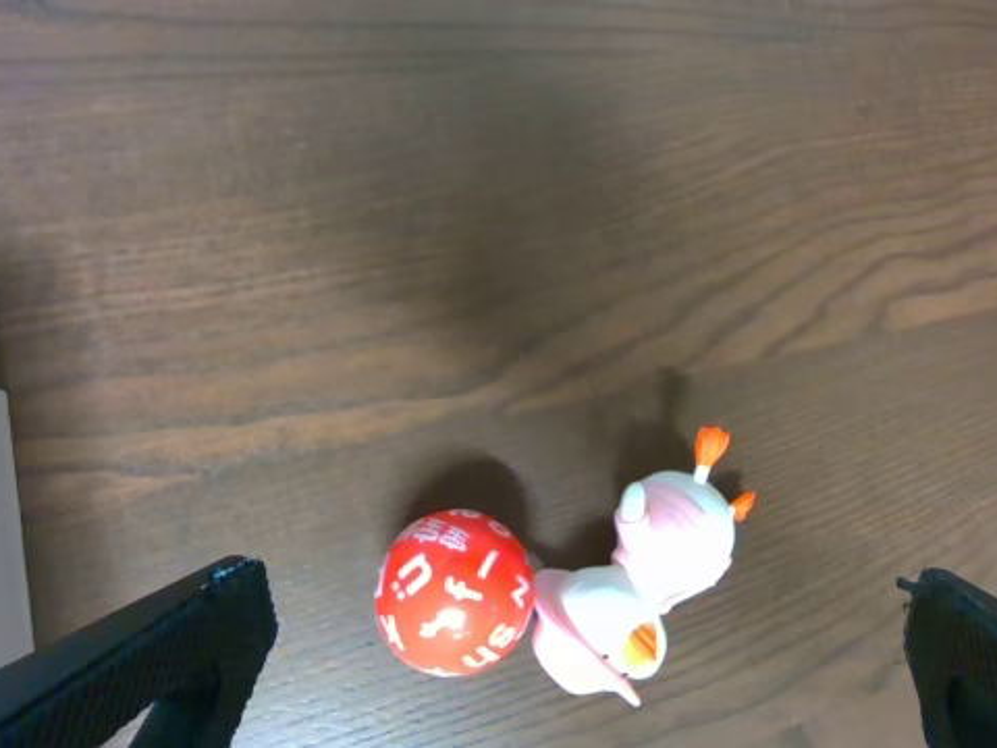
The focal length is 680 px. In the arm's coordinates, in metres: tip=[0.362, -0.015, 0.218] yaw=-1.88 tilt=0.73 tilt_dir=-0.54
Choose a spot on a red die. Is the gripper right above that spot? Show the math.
Red die: pixel (457, 593)
Going straight down, the gripper lands at: (488, 583)
Gap right in the image ≈ -0.010 m
Gap up in the image ≈ -0.003 m
Image right, in the arm's axes = (cos(yaw), sin(yaw)) = (cos(-1.88), sin(-1.88)) = (-0.304, -0.953)
Image up, in the arm's axes = (-sin(yaw), cos(yaw)) = (0.953, -0.304)
Move = gap right · image right + gap up · image up = -0.010 · (-0.304, -0.953) + (-0.003) · (0.953, -0.304) = (0.000, 0.010) m
New position = tip + move = (0.362, -0.015) + (0.000, 0.010) = (0.362, -0.005) m
Distance to move = √(0.000² + 0.010²) = 0.010 m
Lined up (within 0.02 m)? 0.010 < 0.02, so yes
